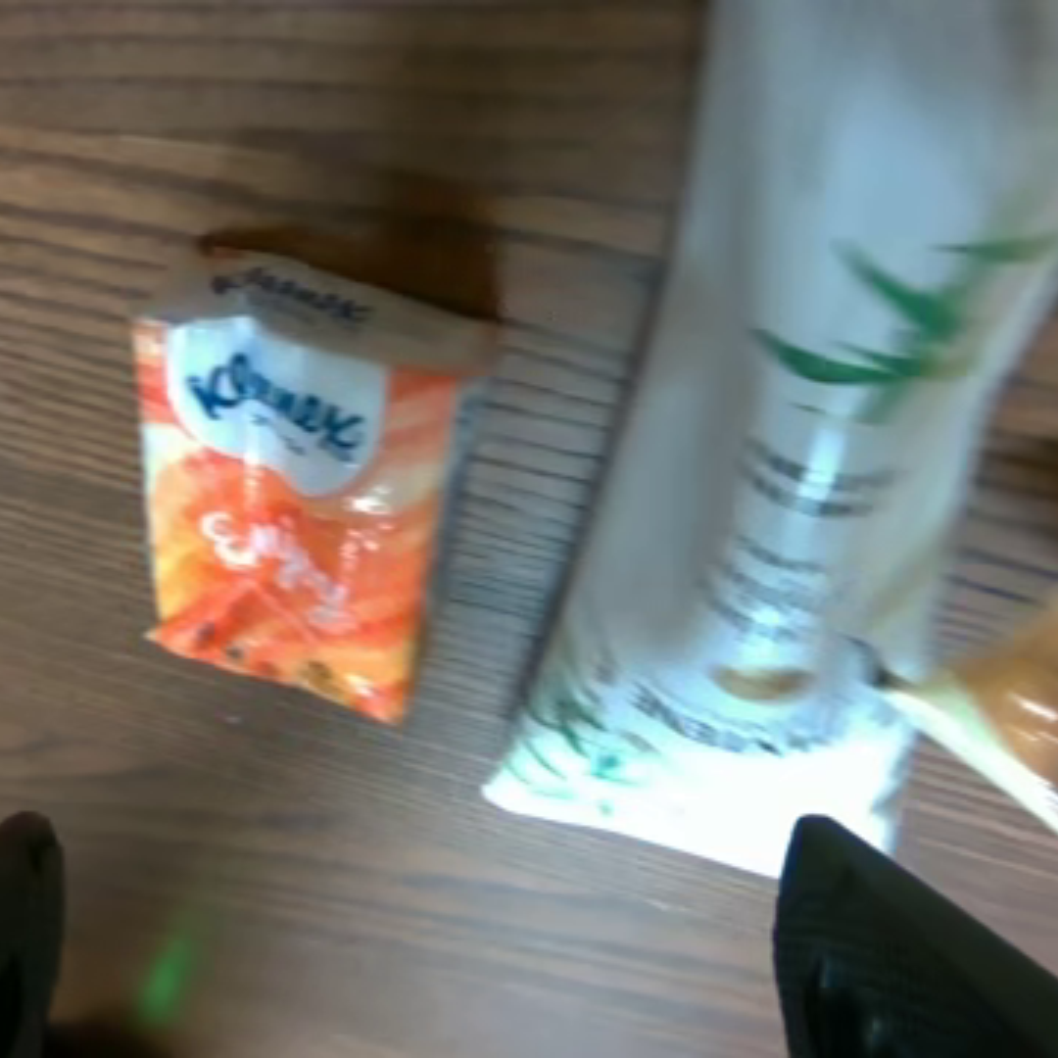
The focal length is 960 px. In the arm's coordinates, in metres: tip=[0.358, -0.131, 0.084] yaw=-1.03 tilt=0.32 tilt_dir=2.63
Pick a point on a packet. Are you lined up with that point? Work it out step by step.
Packet: at (894, 221)
Going straight down, the gripper lands at: (545, 447)
Error right in the picture: about 0.035 m
Error up in the picture: about 0.056 m
Picture right, in the arm's axes = (cos(yaw), sin(yaw)) = (cos(-1.03), sin(-1.03)) = (0.515, -0.857)
Picture up, in the arm's axes = (-sin(yaw), cos(yaw)) = (0.857, 0.515)
Move = error right * picture right + error up * picture up = 0.035 * (0.515, -0.857) + 0.056 * (0.857, 0.515) = (0.066, -0.001) m
Goal = tip + move = (0.358, -0.131) + (0.066, -0.001) = (0.424, -0.132) m
Length of the move = sqrt(0.066^2 + (-0.001)^2) = 0.066 m
Lined up (within 0.02 m)? 0.066 >= 0.02, so no
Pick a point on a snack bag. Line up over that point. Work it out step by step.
Snack bag: at (307, 371)
Going straight down, the gripper lands at: (545, 447)
Error right in the picture: about -0.032 m
Error up in the picture: about 0.022 m
Picture right, in the arm's axes = (cos(yaw), sin(yaw)) = (cos(-1.03), sin(-1.03)) = (0.515, -0.857)
Picture up, in the arm's axes = (-sin(yaw), cos(yaw)) = (0.857, 0.515)
Move = error right * picture right + error up * picture up = -0.032 * (0.515, -0.857) + 0.022 * (0.857, 0.515) = (0.002, 0.039) m
Goal = tip + move = (0.358, -0.131) + (0.002, 0.039) = (0.360, -0.092) m
Length of the move = sqrt(0.002^2 + 0.039^2) = 0.039 m
Lined up already (within 0.02 m)? 0.039 >= 0.02, so no
